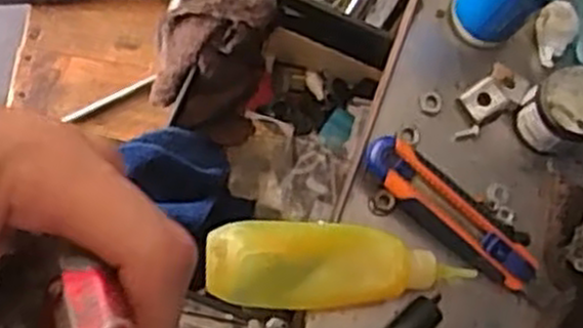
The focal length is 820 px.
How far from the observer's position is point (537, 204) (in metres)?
0.610

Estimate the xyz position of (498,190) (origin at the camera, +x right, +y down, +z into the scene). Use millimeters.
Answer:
(150, 19, 612)

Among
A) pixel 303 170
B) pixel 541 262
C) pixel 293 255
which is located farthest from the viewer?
pixel 303 170

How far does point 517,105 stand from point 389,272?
0.566 ft

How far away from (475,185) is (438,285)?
0.300 ft

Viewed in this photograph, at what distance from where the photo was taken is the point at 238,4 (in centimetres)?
74.8

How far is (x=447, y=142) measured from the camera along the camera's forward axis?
62.4cm

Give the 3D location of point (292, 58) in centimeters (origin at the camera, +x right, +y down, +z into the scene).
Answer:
(0.1, -11.3, 88.5)

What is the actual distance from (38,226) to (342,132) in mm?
655

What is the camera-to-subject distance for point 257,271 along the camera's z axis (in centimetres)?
53.6

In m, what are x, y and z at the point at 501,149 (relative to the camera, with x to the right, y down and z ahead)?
(0.157, -0.011, 0.630)

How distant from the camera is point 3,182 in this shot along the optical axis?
0.220 metres

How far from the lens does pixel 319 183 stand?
2.792ft

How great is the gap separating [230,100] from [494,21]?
28.2 cm

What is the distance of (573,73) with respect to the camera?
608mm

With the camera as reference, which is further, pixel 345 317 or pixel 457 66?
pixel 457 66

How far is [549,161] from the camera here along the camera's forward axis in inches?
24.64

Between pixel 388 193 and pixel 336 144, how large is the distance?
0.273 m

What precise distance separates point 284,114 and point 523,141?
321 mm

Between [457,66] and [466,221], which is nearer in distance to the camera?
[466,221]

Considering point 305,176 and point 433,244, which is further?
point 305,176

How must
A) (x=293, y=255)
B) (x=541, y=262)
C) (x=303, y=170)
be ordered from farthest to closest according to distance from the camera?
(x=303, y=170) > (x=541, y=262) > (x=293, y=255)

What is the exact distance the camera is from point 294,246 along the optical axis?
542 mm
